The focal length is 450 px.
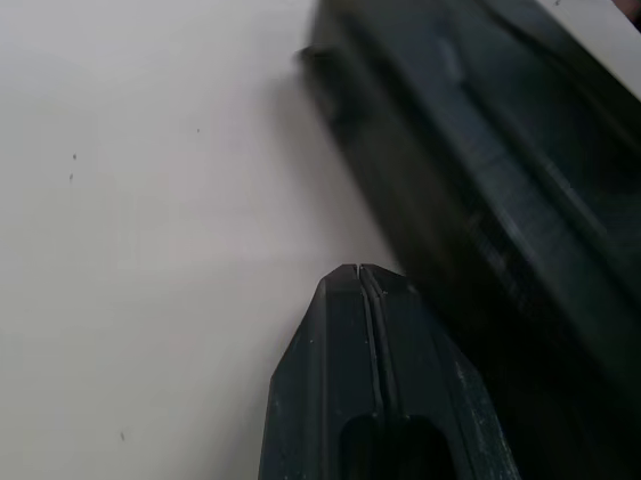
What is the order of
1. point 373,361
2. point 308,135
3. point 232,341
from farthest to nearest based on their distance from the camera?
point 308,135 > point 232,341 > point 373,361

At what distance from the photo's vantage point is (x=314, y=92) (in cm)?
13.0

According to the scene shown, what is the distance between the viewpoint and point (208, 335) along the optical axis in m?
0.09

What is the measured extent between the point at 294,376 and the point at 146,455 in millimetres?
34

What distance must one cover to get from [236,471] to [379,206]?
6.4 cm

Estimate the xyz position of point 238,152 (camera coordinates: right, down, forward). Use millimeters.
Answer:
(-21, -22, 115)

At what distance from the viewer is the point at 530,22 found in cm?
12.8

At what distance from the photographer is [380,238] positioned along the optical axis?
4.33 inches

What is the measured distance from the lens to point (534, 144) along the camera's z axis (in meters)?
0.09

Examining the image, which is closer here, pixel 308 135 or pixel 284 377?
pixel 284 377

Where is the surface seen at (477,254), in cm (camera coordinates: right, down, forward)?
(2.7, 0.3, 7.8)

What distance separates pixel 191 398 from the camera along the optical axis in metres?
0.08

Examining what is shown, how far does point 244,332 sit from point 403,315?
3.6 cm

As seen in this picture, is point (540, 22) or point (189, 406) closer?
point (189, 406)

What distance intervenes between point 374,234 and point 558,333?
51 millimetres

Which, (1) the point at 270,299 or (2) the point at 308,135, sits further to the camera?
(2) the point at 308,135

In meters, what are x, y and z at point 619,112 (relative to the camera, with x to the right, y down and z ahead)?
(0.072, -0.031, 0.108)

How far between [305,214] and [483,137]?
1.71 inches

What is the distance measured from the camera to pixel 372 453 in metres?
0.06

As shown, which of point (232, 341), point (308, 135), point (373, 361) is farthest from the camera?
point (308, 135)

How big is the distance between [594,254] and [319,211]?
0.193 ft

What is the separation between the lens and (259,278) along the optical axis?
0.316 feet

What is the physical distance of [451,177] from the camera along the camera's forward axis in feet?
0.27
